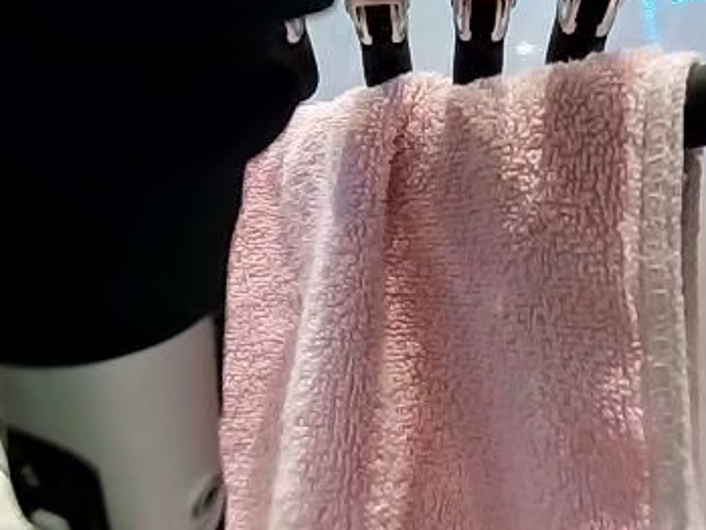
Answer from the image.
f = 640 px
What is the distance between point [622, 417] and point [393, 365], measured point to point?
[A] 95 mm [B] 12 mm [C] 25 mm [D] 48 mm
D
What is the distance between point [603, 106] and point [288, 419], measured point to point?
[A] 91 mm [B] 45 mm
A
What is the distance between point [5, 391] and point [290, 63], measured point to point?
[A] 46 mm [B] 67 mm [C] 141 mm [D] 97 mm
A
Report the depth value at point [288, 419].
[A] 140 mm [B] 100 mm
A
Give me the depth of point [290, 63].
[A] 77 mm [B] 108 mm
A
